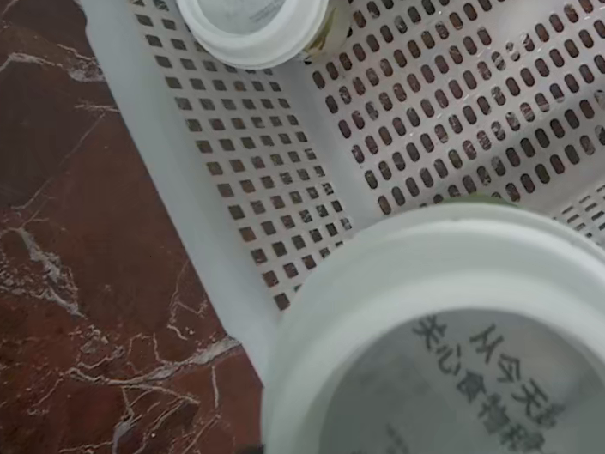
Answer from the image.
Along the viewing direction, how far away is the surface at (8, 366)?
43.7 cm.
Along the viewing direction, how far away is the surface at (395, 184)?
32.7 cm.
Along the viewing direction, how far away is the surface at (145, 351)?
40.0 cm.
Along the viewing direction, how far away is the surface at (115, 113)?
40.2 cm.
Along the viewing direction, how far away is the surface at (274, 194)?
29.6 cm.
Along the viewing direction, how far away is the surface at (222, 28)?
27.5 cm.
